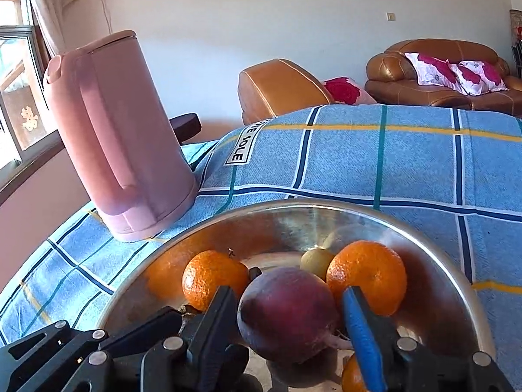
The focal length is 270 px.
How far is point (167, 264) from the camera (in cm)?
18.8
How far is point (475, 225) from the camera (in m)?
0.182
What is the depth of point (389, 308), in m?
0.133
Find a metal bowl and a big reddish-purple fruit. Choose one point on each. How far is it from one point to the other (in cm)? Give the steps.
Metal bowl: at (441, 311), depth ≈ 12.0 cm
Big reddish-purple fruit: at (288, 317), depth ≈ 11.4 cm
Gap in the image plane ≈ 8.3 cm
Depth gap = 12.0 − 11.4 = 0.6 cm
Total distance = √(gap in the image plane² + depth gap²) = √(8.3² + 0.6²) = 8.3 cm
